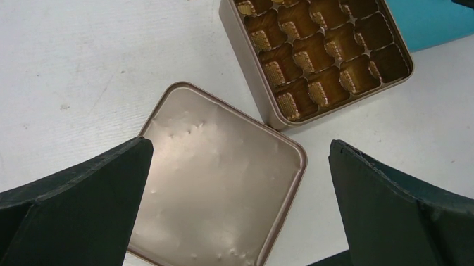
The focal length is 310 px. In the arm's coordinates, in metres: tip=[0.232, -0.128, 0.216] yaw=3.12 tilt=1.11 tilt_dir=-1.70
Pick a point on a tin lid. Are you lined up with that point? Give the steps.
Tin lid: at (227, 170)
Going straight down, the gripper lands at: (206, 162)
Offset right in the picture ≈ 0.023 m
Offset up in the picture ≈ -0.008 m
Picture right, in the arm's axes = (cos(yaw), sin(yaw)) = (cos(3.12), sin(3.12)) = (-1.000, 0.022)
Picture up, in the arm's axes = (-sin(yaw), cos(yaw)) = (-0.022, -1.000)
Move = offset right * picture right + offset up * picture up = 0.023 * (-1.000, 0.022) + (-0.008) * (-0.022, -1.000) = (-0.023, 0.009) m
Goal = tip + move = (0.232, -0.128) + (-0.023, 0.009) = (0.209, -0.119) m
Distance to move = sqrt((-0.023)^2 + 0.009^2) = 0.025 m
Lined up (within 0.02 m)? 0.025 >= 0.02, so no
